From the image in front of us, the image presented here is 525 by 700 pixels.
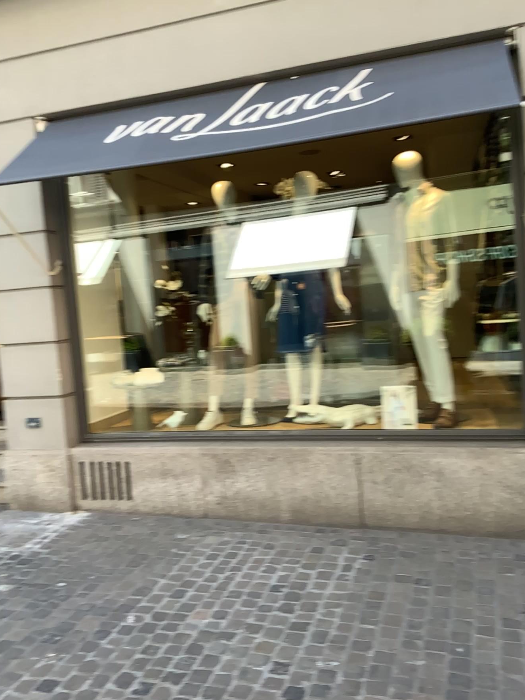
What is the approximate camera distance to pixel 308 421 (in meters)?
4.53

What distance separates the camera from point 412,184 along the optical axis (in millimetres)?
4446

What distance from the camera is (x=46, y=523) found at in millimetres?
4474

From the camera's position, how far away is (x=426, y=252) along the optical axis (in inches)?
173

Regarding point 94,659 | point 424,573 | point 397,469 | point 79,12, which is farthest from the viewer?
point 79,12

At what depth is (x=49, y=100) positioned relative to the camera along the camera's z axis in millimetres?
4472

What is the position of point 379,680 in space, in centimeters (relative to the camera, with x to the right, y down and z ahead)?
(47, 132, 256)

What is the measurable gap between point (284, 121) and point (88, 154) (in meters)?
1.25

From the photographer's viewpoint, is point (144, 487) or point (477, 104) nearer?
point (477, 104)

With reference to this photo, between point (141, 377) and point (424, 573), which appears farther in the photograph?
point (141, 377)

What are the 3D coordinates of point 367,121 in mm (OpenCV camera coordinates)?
(567, -1231, 3419)

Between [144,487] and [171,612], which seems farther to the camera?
[144,487]

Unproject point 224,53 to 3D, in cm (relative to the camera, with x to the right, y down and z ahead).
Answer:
(-24, -191, 407)

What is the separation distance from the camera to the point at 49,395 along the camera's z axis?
4.73 metres

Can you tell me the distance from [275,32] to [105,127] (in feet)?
4.08

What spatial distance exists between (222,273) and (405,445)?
193 cm

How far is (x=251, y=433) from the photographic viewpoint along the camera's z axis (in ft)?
14.6

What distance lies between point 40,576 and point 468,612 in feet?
7.65

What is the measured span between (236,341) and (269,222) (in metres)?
0.95

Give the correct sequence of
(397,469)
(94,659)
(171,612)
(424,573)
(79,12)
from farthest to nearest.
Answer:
(79,12) > (397,469) > (424,573) > (171,612) > (94,659)

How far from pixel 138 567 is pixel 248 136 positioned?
2556 millimetres

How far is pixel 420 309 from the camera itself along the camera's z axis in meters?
4.36

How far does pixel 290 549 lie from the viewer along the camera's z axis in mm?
3819
